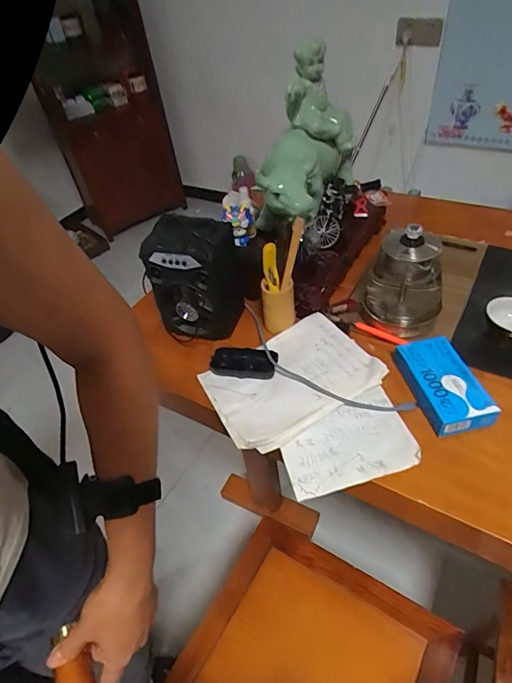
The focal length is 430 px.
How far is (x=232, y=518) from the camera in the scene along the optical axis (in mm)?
1257

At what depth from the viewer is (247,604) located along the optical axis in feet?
2.527

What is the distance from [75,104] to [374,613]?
2.264 m

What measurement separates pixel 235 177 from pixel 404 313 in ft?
5.044

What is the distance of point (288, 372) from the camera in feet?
2.238

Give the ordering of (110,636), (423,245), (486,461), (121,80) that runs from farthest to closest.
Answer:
(121,80)
(423,245)
(486,461)
(110,636)

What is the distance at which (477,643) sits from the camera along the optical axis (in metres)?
0.989

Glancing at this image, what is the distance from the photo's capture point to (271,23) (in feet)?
2.974

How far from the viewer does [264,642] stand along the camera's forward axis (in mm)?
730

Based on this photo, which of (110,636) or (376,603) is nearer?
(110,636)

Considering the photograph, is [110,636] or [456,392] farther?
[456,392]

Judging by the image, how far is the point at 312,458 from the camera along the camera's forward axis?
0.604 m

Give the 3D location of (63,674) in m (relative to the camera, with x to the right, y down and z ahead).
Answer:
(-0.189, 0.327, 0.418)

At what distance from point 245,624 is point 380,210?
0.838m

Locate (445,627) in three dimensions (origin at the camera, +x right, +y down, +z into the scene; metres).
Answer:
(0.313, 0.472, 0.702)

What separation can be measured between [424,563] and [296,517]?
0.373m

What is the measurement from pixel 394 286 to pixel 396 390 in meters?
0.209

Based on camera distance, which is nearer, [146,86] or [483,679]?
[483,679]

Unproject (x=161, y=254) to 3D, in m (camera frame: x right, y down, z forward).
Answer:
(-0.150, -0.139, 0.676)

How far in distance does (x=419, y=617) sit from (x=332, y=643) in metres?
0.152

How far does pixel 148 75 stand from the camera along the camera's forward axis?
79.58 inches

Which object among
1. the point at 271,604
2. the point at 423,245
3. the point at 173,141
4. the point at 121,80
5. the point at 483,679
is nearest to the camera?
the point at 423,245

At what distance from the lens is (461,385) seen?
62.2 centimetres
